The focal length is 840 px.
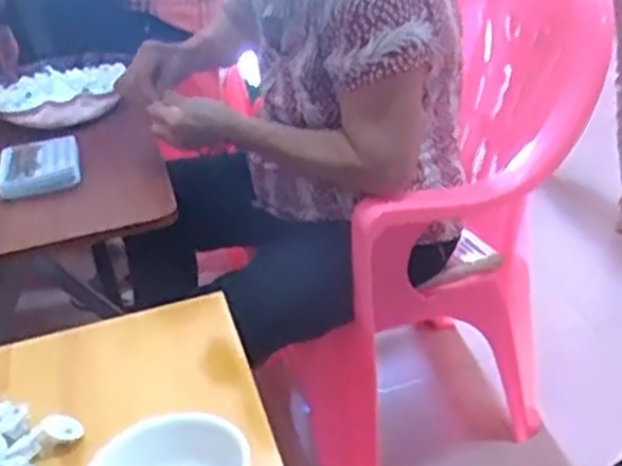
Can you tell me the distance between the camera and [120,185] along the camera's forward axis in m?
1.062

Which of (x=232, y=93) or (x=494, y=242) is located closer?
(x=494, y=242)

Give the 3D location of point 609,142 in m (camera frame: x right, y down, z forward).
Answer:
(0.650, -0.197, 1.796)

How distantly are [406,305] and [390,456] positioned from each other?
1.052 feet

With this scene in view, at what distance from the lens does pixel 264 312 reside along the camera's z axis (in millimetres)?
1109

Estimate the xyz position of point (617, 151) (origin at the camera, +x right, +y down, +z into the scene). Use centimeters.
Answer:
(66.3, -17.6, 178.8)

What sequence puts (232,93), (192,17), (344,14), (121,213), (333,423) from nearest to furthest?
(344,14) < (121,213) < (333,423) < (192,17) < (232,93)

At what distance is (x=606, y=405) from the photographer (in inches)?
51.98

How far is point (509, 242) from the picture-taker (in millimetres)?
1197

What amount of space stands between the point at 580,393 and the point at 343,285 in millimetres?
517

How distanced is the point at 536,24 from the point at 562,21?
5.8 centimetres

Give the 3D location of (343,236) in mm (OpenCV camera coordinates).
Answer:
(40, 5, 1021)

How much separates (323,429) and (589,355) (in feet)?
1.679

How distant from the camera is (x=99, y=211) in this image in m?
1.014

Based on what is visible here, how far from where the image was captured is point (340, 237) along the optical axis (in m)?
1.023

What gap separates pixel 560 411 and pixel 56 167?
84.6cm

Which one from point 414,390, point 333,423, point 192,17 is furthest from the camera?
point 192,17

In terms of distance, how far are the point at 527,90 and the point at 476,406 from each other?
0.539 meters

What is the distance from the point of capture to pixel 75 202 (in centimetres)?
103.9

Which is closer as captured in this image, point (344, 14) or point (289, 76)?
point (344, 14)

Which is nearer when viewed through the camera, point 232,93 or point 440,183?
point 440,183

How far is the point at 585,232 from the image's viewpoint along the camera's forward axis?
171.9 cm

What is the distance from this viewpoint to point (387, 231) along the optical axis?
101.5 cm
